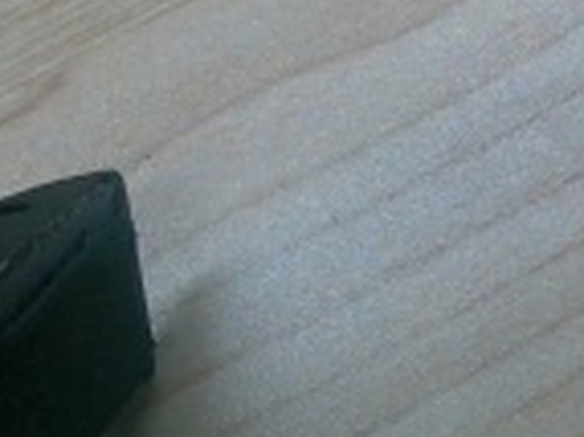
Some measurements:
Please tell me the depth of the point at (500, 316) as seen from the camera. 3.9 in
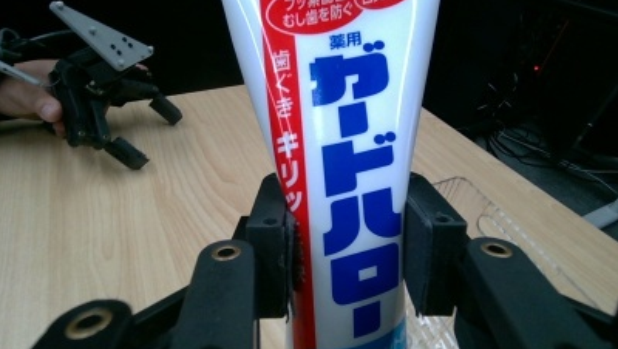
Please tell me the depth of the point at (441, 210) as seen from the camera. 3.0 in
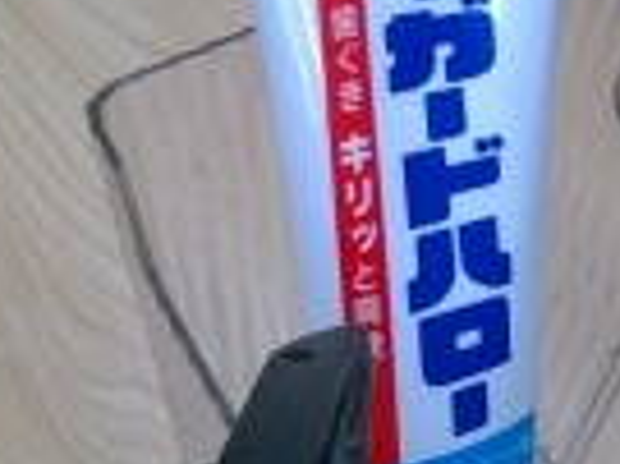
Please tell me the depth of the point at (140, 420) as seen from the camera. 9.6 in
